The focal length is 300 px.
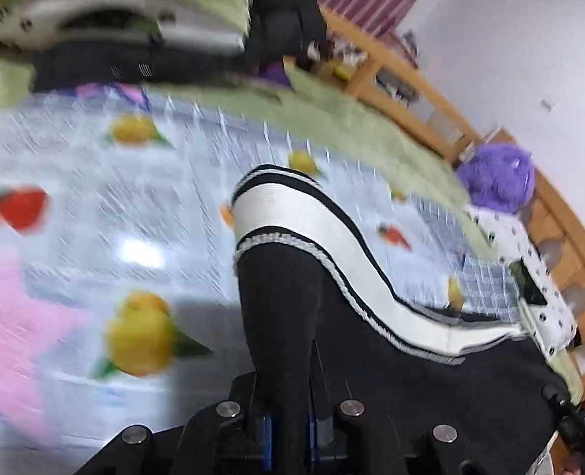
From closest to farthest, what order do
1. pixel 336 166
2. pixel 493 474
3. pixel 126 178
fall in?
pixel 493 474 → pixel 126 178 → pixel 336 166

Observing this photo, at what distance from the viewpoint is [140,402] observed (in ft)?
0.49

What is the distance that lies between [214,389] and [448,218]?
0.77 m

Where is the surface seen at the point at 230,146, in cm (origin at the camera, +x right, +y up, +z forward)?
(-8.1, 12.2, 38.8)

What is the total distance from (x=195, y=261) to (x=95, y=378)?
0.412ft

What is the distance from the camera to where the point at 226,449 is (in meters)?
0.06

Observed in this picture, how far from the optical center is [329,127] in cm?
68.4

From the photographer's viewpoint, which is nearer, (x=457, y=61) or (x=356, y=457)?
(x=356, y=457)

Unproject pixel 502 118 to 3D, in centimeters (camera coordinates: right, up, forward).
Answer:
(119.7, 72.4, 134.9)

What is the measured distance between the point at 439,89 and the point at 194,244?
7.121 feet

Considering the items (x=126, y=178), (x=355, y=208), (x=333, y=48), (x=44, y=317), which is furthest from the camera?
(x=333, y=48)

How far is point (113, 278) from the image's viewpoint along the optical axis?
0.19m

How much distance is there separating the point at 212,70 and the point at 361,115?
23.28 inches

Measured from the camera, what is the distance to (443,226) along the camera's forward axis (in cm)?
68.2

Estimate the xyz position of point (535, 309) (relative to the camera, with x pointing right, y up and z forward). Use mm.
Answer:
(793, -204, 732)

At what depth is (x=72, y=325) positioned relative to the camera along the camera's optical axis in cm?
15.4

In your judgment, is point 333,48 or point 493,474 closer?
point 493,474

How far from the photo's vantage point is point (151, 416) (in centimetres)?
14.6

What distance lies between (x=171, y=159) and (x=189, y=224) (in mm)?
96

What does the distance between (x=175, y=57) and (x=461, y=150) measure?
1373 millimetres

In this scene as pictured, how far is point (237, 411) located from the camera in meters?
0.07

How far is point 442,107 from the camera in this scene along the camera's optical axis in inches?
43.08

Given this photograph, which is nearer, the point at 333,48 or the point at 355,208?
the point at 355,208
